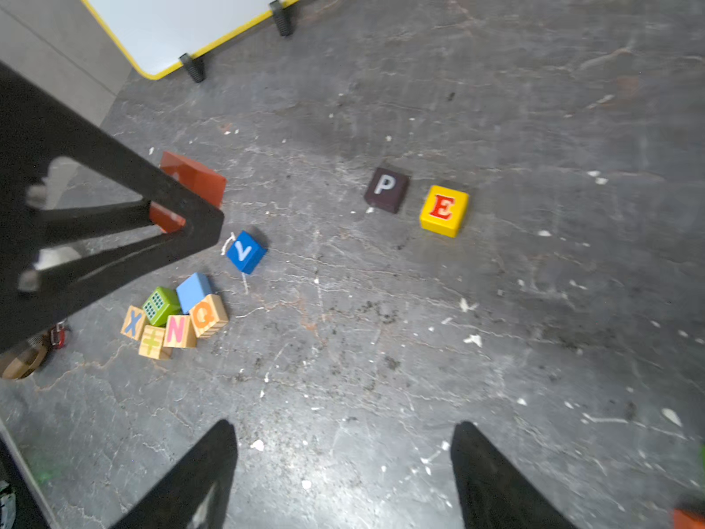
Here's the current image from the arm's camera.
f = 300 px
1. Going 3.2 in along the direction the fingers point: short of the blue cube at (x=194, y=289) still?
Yes
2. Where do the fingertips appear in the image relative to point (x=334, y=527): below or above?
The fingertips appear above point (x=334, y=527) in the image.
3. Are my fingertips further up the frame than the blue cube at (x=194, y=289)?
No.
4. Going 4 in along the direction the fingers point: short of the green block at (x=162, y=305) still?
Yes
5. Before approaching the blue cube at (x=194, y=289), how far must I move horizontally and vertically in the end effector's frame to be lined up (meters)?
In gripper coordinates, pointing the fingers straight at the blue cube at (x=194, y=289) calls for a shift of 0.158 m to the left and 0.068 m down.
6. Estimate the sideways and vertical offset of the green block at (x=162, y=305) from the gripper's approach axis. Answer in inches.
It's 7.6 in to the left and 3.3 in down in the gripper's frame.
